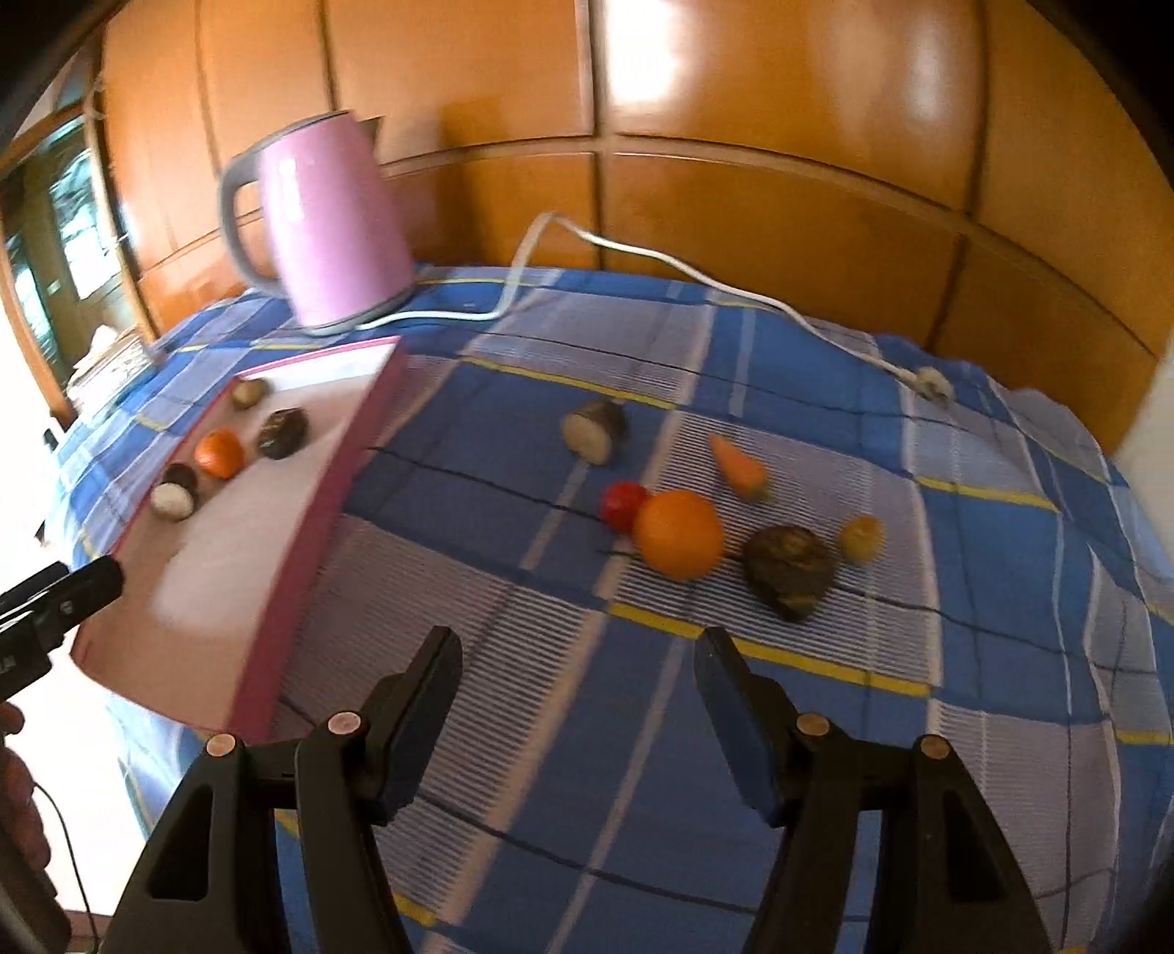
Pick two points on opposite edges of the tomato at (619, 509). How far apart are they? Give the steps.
Actual span ≈ 2.5 cm
Opposite edges: (611, 528), (632, 481)
Apparent span = √((632 − 611)² + (528 − 481)²) = 51 px
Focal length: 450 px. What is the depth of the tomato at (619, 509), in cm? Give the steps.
Distance = focal length × actual span ÷ apparent span = 450 × 2.5 ÷ 51 = 22.1 cm
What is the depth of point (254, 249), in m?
0.598
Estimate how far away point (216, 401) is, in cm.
29.4
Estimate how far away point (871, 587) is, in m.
0.194
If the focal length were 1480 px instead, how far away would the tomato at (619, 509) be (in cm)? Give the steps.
Distance = focal length × actual span ÷ apparent span = 1480 × 2.5 ÷ 51 = 72.5 cm
